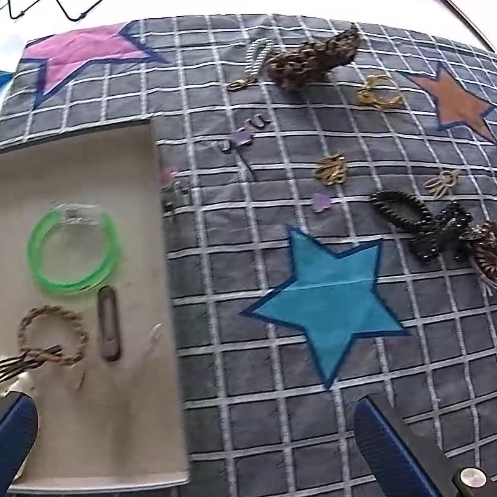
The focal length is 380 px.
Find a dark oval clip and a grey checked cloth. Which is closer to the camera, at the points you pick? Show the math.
Dark oval clip: at (108, 324), depth ≈ 28.8 cm
Grey checked cloth: at (334, 436), depth ≈ 25.9 cm
Comparison: 25.9 < 28.8
Closer: grey checked cloth
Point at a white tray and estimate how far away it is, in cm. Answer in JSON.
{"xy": [123, 457], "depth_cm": 25.7}
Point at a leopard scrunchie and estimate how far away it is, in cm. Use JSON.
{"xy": [315, 56], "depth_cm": 33.1}
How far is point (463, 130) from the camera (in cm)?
35.3
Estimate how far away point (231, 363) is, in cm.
28.1
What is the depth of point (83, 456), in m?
0.257
